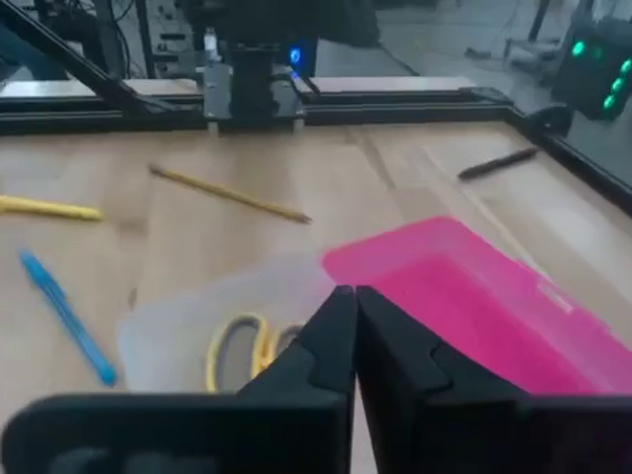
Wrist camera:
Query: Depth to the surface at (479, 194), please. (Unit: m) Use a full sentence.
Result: Along the camera's viewing axis, the surface at (479, 194) is 0.458 m out.
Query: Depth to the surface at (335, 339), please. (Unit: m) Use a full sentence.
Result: Along the camera's viewing axis, the surface at (335, 339) is 0.075 m out.
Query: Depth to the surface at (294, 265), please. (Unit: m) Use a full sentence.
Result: Along the camera's viewing axis, the surface at (294, 265) is 0.297 m out.
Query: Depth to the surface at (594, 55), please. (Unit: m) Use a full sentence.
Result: Along the camera's viewing axis, the surface at (594, 55) is 3.060 m out.
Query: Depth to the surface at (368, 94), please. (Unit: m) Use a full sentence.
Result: Along the camera's viewing axis, the surface at (368, 94) is 0.620 m out.
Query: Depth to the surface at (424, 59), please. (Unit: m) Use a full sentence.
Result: Along the camera's viewing axis, the surface at (424, 59) is 3.614 m out.
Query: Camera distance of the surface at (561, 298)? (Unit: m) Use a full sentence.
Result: From the lens, the surface at (561, 298) is about 0.296 m away.
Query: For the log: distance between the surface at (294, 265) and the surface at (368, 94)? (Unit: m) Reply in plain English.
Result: Straight-line distance, the surface at (294, 265) to the surface at (368, 94): 0.405 m.
